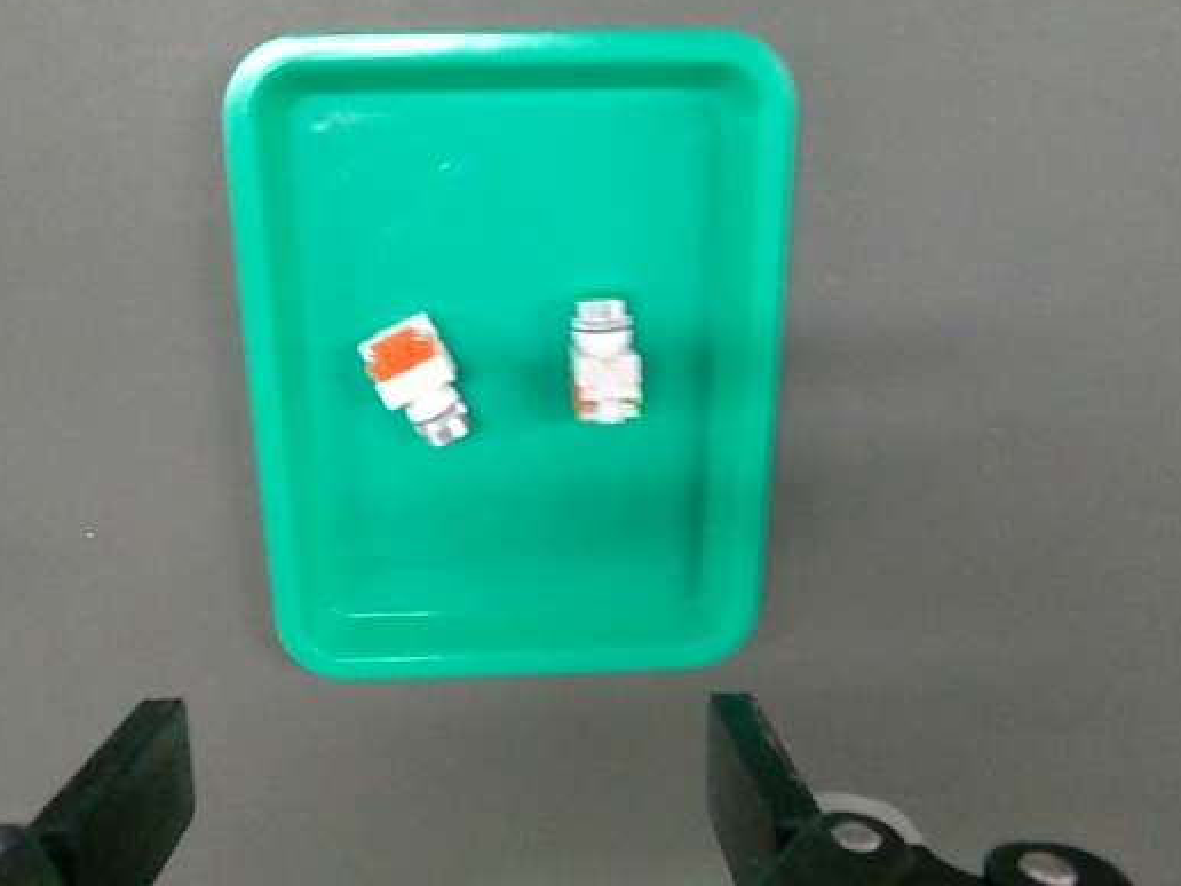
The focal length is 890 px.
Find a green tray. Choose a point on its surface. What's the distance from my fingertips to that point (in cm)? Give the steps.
Where the fingertips would meet: at (452, 754), depth ≈ 16.4 cm
Green tray: at (479, 179), depth ≈ 44.2 cm
Ahead = object depth - fingertip depth = 44.2 - 16.4 = 27.8 cm
Right of the fingertips ≈ -0.4 cm
Down from the fingertips ≈ -18.2 cm
Total distance = √(ahead² + right² + down²) = √(27.8² + (-0.4)² + (-18.2)²) = 33.2 cm
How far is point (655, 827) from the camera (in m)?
0.566
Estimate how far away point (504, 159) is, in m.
0.440
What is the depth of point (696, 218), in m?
0.452
